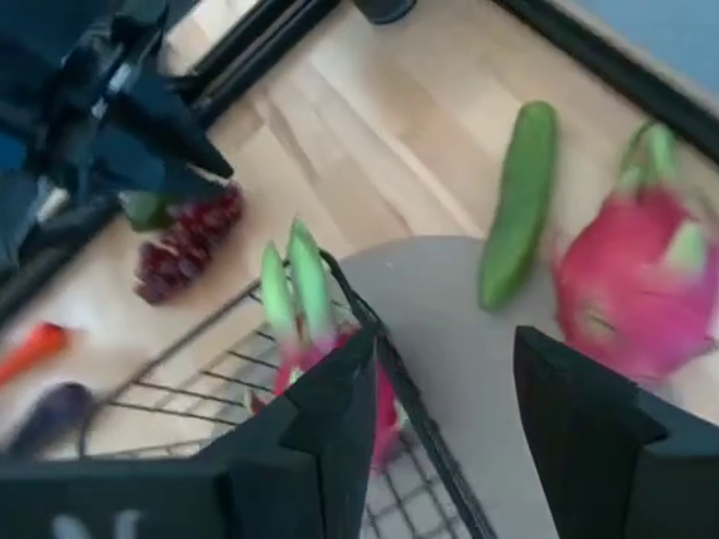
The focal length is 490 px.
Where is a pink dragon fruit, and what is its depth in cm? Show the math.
Location: (637, 270)
Opposite edges: (593, 220), (718, 300)
Apparent span = √((718 − 593)² + (300 − 220)²) = 148 px
Real span ≈ 7.7 cm
Distance from the camera = focal length × real span ÷ apparent span = 490 × 7.7 ÷ 148 = 25.5 cm
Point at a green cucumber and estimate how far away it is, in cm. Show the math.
Location: (528, 180)
Opposite edges: (498, 307), (545, 103)
Apparent span = √((545 − 498)² + (307 − 103)²) = 209 px
Real span ≈ 15.8 cm
Distance from the camera = focal length × real span ÷ apparent span = 490 × 15.8 ÷ 209 = 37.0 cm
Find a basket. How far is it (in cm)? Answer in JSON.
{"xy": [184, 397], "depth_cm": 45.1}
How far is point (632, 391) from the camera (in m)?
0.074
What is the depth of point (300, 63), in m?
0.529
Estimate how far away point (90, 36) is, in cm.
25.9
